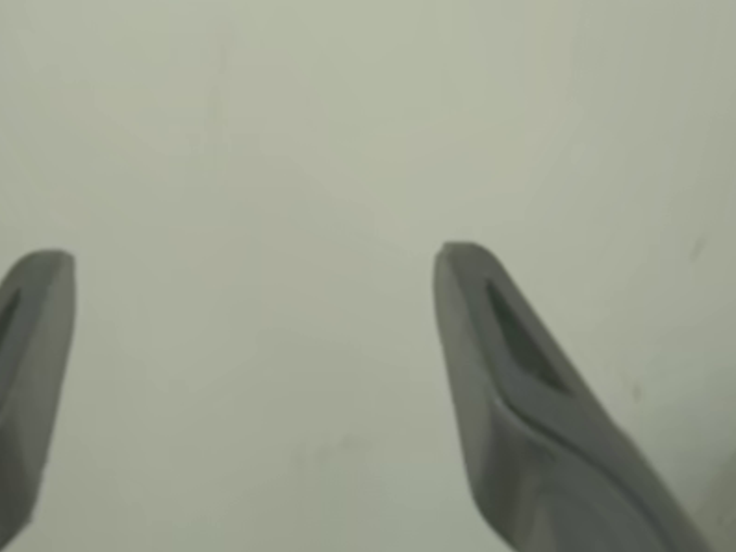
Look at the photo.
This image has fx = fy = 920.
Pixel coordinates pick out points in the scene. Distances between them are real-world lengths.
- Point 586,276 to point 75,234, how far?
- 30.1 cm
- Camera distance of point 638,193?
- 51.0 cm
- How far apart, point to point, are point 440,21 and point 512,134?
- 7.3 cm
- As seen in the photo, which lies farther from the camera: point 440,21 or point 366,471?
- Point 366,471
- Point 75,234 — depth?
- 52.9 cm
